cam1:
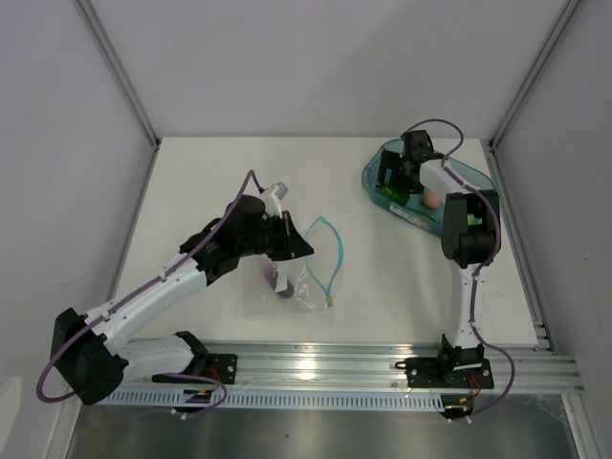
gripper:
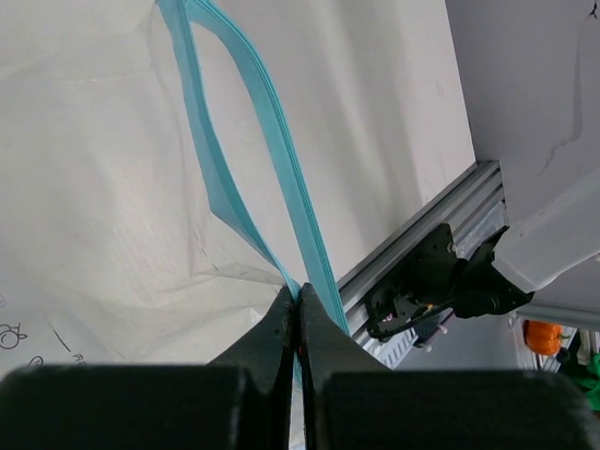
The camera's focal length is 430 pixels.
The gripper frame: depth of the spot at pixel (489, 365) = 29 in
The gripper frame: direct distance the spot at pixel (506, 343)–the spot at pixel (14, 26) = 33 in
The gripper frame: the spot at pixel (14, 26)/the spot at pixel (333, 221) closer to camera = the spot at pixel (14, 26)
